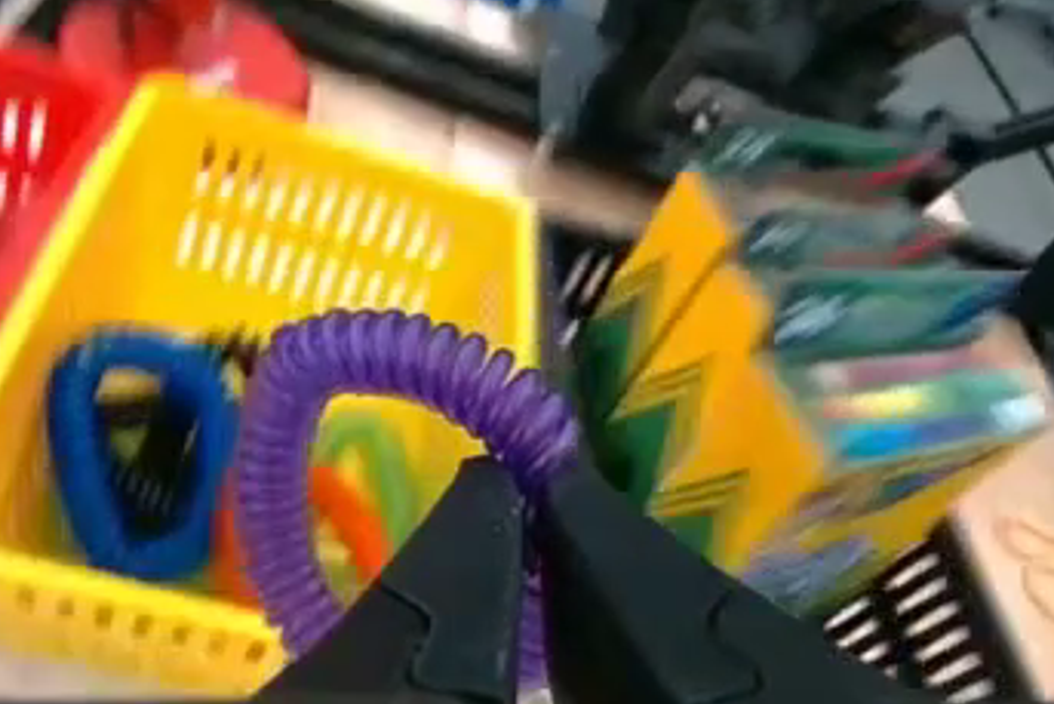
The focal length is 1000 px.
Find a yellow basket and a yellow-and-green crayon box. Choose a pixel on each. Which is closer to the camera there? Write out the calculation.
Yellow basket: pixel (241, 222), depth ≈ 29.0 cm
Yellow-and-green crayon box: pixel (803, 502), depth ≈ 19.7 cm
Compare the depths: 19.7 < 29.0
Closer: yellow-and-green crayon box
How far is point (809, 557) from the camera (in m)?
0.230
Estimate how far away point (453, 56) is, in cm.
71.8
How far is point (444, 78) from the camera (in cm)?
69.2
